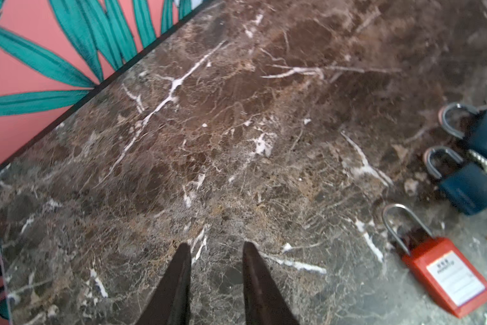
**Question:** Does the padlock at [457, 287] appear on the right-hand side relative to the gripper? Return a boolean.
**Answer:** true

**Question:** how far do the fingers have to go forward to get to the padlock at [457, 287]
I need it in centimeters. Number only.
**Answer:** 4.3

